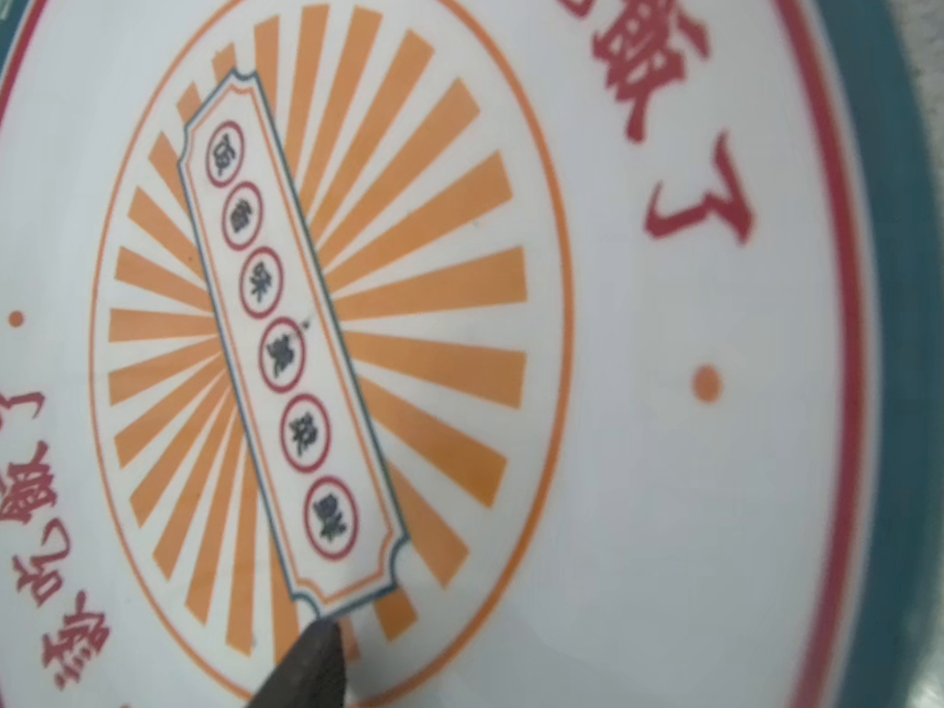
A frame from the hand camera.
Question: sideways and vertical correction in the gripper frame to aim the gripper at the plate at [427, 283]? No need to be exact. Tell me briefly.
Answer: Go 1 cm to the left and 4 cm up.

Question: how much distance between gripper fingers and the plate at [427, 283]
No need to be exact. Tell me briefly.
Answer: Distance is 5 cm.

